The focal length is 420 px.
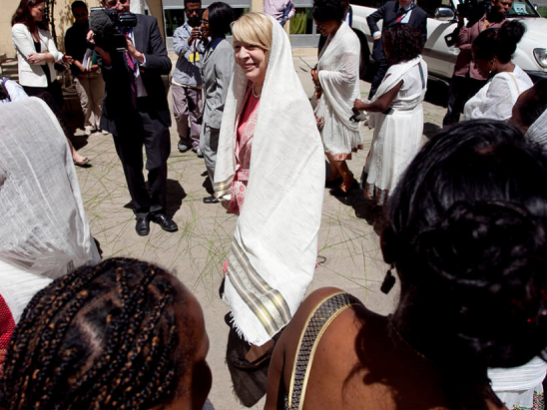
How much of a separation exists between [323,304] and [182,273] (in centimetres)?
260

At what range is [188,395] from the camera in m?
0.96

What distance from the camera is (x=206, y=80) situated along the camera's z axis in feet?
14.5

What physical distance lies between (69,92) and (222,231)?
557cm

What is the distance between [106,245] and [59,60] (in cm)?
304

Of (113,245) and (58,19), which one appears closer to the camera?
(113,245)

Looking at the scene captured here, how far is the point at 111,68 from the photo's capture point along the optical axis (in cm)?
333

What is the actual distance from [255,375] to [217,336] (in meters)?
0.40

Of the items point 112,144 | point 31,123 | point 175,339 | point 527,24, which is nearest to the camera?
point 175,339

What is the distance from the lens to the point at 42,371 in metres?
0.80

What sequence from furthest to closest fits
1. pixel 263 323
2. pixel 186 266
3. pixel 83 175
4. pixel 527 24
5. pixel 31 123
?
1. pixel 527 24
2. pixel 83 175
3. pixel 186 266
4. pixel 263 323
5. pixel 31 123

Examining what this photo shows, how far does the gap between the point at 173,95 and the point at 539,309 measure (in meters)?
5.23

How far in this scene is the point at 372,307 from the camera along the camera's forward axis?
125 inches

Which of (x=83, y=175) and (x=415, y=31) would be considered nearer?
(x=415, y=31)

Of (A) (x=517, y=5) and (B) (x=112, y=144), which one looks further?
(A) (x=517, y=5)

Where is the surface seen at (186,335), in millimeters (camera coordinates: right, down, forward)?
(-191, 284, 936)

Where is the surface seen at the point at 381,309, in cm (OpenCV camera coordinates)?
(80, 77, 319)

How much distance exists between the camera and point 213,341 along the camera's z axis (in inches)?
114

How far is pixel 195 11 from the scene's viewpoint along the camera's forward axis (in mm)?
5019

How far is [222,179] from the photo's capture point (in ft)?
9.47

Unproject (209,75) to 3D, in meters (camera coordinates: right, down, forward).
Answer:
(-0.67, -1.35, 4.33)

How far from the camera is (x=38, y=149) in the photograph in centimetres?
146

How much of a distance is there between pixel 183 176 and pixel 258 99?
8.75ft
